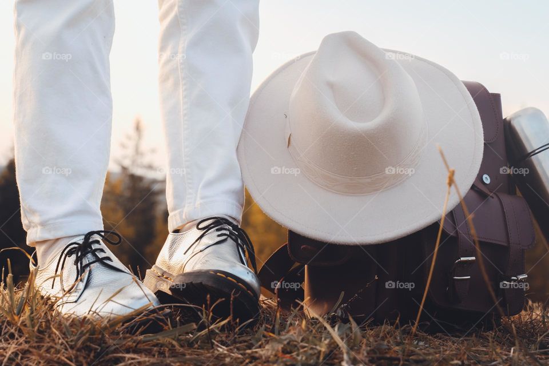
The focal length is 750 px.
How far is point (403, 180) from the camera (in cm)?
114.1
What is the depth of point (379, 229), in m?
1.108
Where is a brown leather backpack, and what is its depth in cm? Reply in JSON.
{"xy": [412, 253], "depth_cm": 115.3}
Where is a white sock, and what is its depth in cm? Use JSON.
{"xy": [197, 221], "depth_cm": 110.7}
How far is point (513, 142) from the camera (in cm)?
133.5
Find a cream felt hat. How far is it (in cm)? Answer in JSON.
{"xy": [358, 142], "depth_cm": 108.0}
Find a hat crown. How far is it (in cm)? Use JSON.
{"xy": [354, 116], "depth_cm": 110.5}
